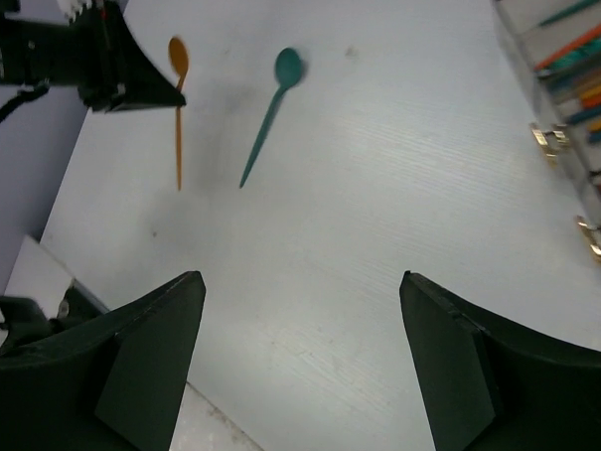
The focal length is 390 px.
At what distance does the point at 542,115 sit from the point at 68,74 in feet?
1.329

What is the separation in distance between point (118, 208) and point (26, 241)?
275 mm

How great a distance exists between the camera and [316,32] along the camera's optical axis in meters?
0.464

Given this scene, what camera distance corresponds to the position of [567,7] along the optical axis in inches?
13.06

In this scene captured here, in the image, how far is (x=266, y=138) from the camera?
0.478 m

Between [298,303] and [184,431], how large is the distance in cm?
22.6

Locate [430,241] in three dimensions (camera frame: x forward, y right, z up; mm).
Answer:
(363, 121, -15)

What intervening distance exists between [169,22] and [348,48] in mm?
336

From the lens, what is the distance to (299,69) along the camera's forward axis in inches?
17.86

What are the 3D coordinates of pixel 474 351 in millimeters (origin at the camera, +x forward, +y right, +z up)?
(84, 37, -27)

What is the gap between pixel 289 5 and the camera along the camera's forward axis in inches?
19.34

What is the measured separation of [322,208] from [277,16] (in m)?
0.265

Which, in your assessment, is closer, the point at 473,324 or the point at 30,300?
the point at 473,324

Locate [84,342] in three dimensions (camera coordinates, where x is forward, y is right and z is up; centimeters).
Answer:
(8.0, -4.4, -2.4)

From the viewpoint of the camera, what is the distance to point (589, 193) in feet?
0.893

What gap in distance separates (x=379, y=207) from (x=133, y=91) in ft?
0.890

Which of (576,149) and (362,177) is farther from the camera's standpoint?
(362,177)

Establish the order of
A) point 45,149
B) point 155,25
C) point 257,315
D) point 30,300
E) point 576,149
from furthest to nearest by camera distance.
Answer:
point 45,149, point 155,25, point 30,300, point 257,315, point 576,149

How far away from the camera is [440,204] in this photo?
364 millimetres

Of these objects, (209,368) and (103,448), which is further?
(209,368)

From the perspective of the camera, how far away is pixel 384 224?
0.388m

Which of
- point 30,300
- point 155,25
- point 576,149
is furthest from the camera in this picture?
point 155,25

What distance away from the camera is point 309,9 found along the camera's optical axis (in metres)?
0.474
